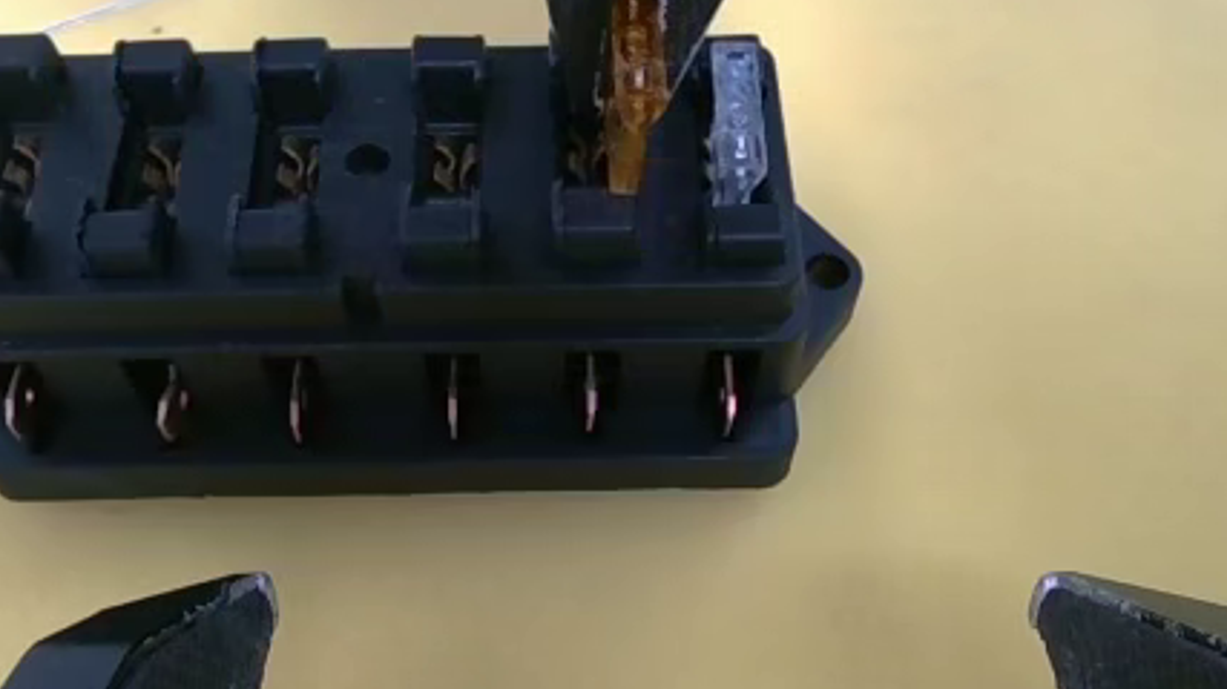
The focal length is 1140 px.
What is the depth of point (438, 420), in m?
0.120
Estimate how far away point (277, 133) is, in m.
0.118
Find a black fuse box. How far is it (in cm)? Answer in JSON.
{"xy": [283, 265], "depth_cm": 10.6}
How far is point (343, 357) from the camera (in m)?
0.112
